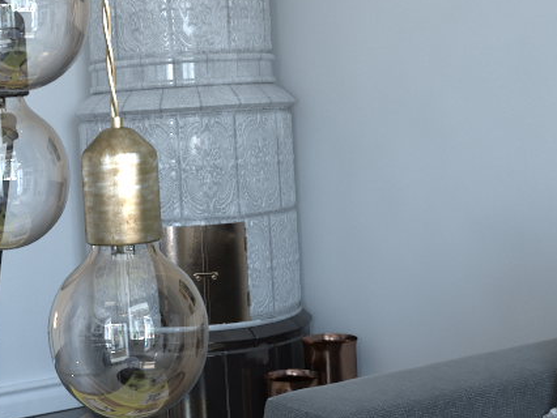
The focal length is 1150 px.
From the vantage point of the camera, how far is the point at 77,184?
4.00m

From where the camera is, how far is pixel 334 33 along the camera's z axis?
3684 millimetres

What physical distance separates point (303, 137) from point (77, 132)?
795mm

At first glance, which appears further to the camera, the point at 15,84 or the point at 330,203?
the point at 330,203

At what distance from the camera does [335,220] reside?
3.77m

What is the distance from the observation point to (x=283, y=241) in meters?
3.70

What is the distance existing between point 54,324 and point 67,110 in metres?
3.53

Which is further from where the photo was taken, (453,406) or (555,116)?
(555,116)

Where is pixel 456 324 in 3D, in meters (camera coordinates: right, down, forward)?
(0.50, 0.33, 3.37)

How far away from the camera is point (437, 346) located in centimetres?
344

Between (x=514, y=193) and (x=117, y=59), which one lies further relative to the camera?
(x=117, y=59)

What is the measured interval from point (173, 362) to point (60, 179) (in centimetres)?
14

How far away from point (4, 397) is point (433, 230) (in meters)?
1.55

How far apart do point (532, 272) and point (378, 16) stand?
0.91 metres

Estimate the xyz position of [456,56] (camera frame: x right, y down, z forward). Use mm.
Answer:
(487, -422, 3265)

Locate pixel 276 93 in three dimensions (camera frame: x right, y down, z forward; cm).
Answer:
(-1, -37, 367)

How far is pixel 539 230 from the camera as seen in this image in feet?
10.1

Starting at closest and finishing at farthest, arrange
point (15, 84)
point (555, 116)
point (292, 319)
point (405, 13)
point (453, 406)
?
point (15, 84)
point (453, 406)
point (555, 116)
point (405, 13)
point (292, 319)

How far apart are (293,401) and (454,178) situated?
140 centimetres

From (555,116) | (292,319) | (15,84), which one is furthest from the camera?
(292,319)

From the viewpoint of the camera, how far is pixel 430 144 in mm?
3382

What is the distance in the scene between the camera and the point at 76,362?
1.64 feet

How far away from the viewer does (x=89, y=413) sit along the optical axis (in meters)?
3.92
